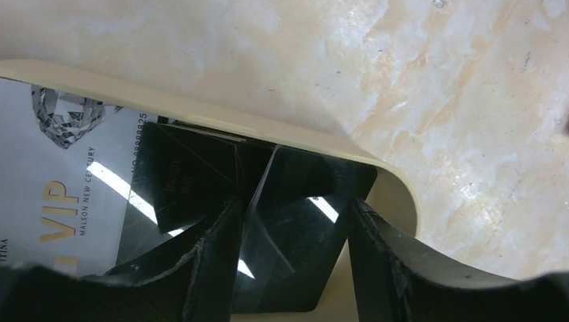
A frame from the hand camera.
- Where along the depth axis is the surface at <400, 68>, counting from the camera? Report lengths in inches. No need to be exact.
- 7 inches
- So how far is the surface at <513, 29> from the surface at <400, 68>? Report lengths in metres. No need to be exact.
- 0.07 metres
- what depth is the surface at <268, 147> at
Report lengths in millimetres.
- 148 millimetres
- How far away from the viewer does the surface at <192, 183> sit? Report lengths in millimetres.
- 147 millimetres
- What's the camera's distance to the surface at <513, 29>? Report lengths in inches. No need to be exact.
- 7 inches
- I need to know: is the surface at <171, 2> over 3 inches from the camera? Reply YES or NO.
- YES
